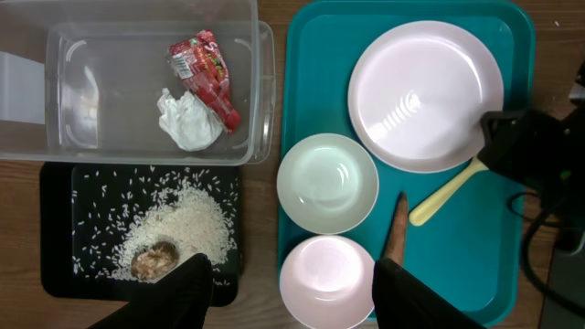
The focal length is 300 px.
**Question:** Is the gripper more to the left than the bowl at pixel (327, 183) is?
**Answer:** Yes

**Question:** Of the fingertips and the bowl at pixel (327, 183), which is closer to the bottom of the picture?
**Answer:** The fingertips.

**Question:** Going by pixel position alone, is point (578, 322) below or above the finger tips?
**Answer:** Below.

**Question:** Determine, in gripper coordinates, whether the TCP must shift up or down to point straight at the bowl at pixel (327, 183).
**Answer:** Down.

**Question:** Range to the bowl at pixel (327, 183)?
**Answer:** Around 38.6 cm.

